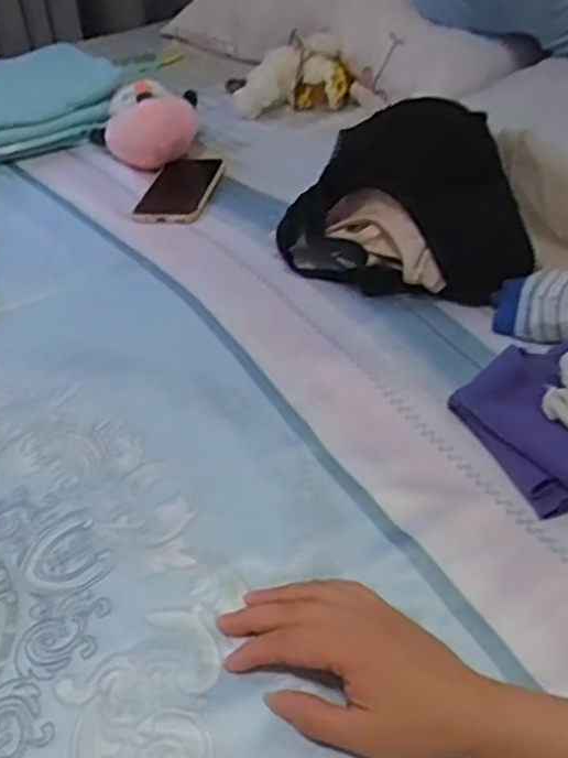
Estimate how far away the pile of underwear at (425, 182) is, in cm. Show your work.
Edge pixels: (275, 243), (531, 243)
True span ≈ 24.0 cm
Apparent span = 531 − 275 = 256 px
Focal length ≈ 760 px
Distance = focal length × true span / apparent span = 760 × 24.0 / 256 = 71.2 cm
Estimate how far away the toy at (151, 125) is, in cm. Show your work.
Edge pixels: (91, 131), (198, 131)
True span ≈ 13.2 cm
Apparent span = 198 − 91 = 107 px
Distance = focal length × true span / apparent span = 760 × 13.2 / 107 = 93.8 cm
